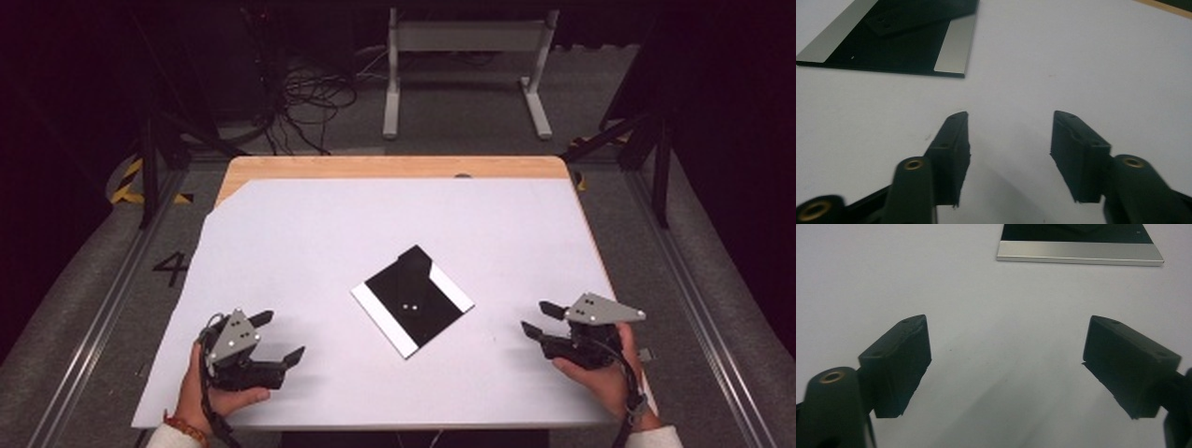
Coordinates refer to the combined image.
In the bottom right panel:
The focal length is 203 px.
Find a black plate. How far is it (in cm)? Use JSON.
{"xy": [1079, 242], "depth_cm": 24.4}
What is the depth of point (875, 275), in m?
0.214
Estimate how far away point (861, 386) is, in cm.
6.4
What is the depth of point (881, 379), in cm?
6.7
